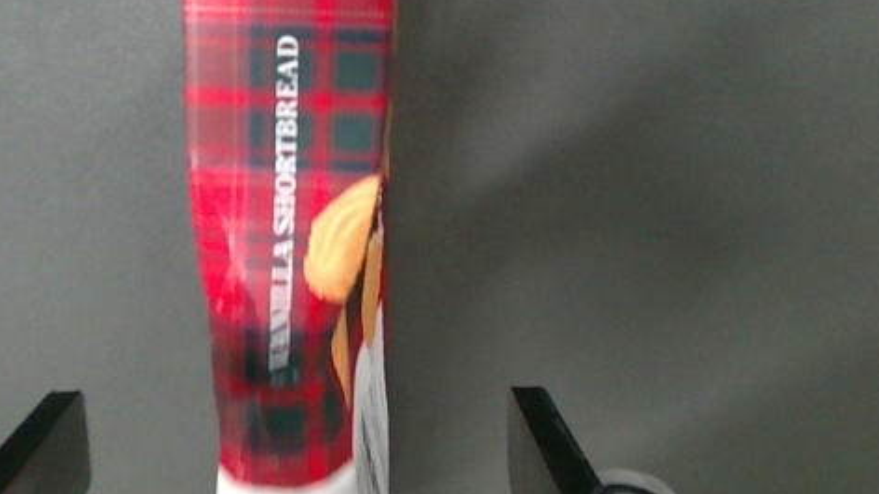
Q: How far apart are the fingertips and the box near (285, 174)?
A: around 58 millimeters
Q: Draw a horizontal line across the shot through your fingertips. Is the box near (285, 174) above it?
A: yes
